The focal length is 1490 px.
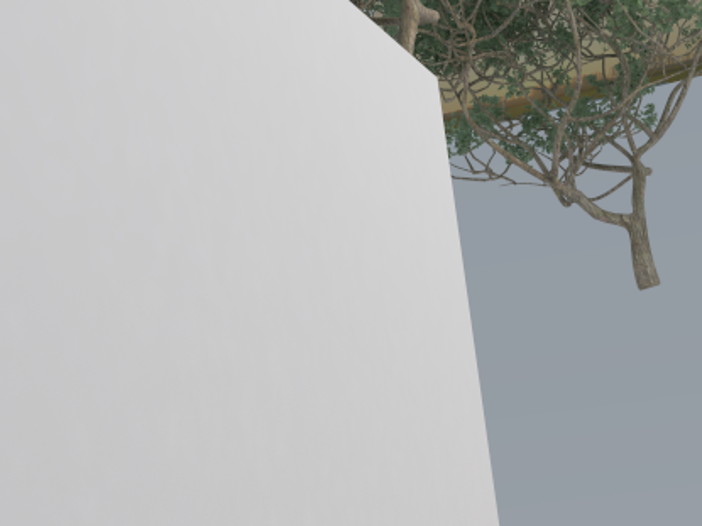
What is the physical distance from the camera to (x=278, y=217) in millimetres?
3656

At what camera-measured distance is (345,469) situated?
3.87m

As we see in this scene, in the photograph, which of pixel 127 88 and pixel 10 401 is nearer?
pixel 10 401

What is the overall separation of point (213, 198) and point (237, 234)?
5.5 inches

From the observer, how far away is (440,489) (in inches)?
192

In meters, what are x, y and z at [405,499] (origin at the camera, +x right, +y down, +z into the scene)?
(0.16, 0.70, 4.41)

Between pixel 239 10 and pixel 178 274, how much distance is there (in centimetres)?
92

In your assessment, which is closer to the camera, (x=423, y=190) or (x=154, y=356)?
(x=154, y=356)

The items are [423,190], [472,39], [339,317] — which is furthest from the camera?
[472,39]

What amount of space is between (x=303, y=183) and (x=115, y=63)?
1.14 metres

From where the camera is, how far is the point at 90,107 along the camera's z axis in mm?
2683

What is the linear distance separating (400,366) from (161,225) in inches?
71.6

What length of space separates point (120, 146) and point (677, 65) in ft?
56.2

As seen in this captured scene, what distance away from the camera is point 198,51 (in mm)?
3293

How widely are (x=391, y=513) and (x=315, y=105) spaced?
3.84 ft

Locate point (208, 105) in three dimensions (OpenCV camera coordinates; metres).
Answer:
(-0.31, -0.34, 3.30)

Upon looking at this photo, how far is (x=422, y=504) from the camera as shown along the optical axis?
15.1 feet

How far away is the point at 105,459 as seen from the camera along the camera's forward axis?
250 centimetres

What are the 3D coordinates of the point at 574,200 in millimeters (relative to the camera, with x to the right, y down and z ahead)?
(2072, -573, 14095)

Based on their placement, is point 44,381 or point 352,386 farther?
point 352,386

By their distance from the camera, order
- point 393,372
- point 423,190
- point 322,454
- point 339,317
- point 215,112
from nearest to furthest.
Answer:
point 215,112 → point 322,454 → point 339,317 → point 393,372 → point 423,190

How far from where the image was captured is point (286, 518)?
11.0 ft

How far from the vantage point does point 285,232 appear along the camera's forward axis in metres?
3.69
